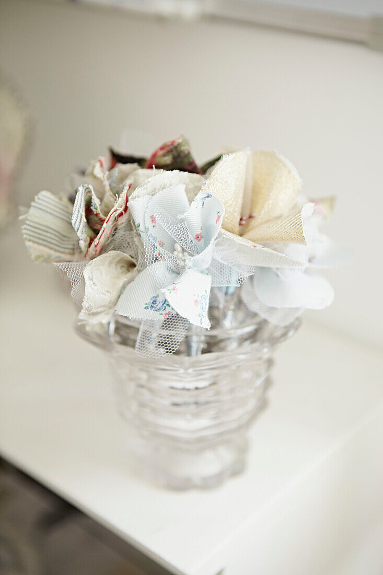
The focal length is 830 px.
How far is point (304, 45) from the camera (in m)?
0.81
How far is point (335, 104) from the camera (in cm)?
80.5
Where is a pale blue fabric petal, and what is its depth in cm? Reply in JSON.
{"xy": [292, 289], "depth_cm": 61.3}
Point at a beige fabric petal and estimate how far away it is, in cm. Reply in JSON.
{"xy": [253, 252], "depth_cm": 57.2}
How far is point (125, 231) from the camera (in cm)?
59.5
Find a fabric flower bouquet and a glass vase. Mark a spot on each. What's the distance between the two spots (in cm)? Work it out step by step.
Fabric flower bouquet: pixel (186, 240), depth ≈ 57.0 cm
Glass vase: pixel (192, 392), depth ≈ 64.4 cm
Gap in the image plane ≈ 11.4 cm
Depth gap = 64.4 − 57.0 = 7.4 cm
Distance = √(gap in the image plane² + depth gap²) = √(11.4² + 7.4²) = 13.6 cm
